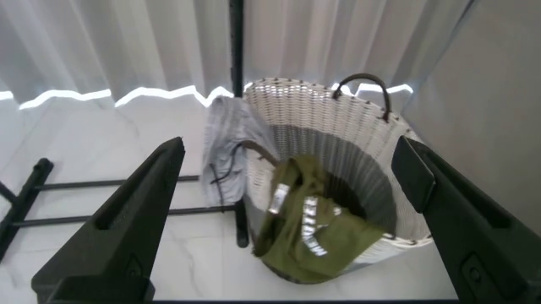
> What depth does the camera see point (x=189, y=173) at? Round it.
105 cm
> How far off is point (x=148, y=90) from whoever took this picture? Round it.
139 cm
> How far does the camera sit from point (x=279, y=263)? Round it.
52 cm
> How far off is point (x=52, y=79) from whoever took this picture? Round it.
132 cm
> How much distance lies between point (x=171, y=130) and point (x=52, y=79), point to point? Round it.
69 cm
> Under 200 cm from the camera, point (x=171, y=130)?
yes
